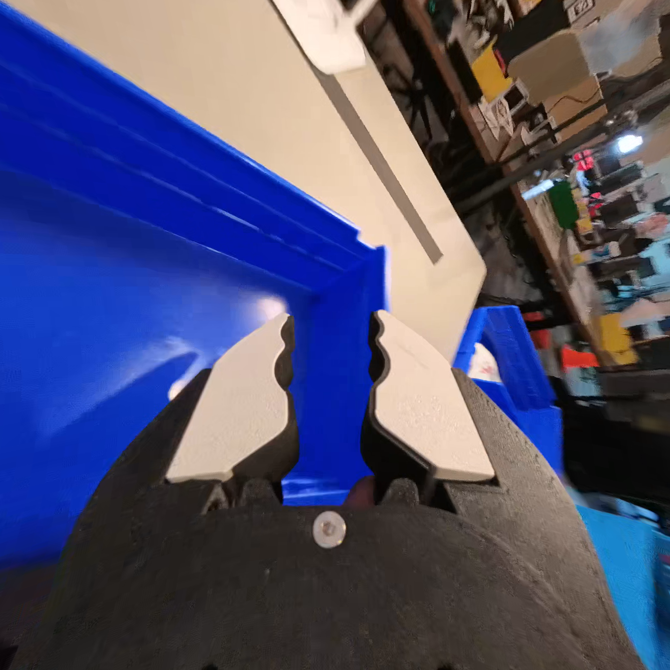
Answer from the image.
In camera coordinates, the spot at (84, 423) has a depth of 18.3 centimetres.
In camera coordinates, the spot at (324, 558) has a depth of 4.6 centimetres.
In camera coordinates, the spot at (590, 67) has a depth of 121.5 centimetres.
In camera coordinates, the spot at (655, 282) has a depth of 478.2 centimetres.
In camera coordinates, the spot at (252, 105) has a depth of 32.0 centimetres.
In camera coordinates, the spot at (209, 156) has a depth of 17.7 centimetres.
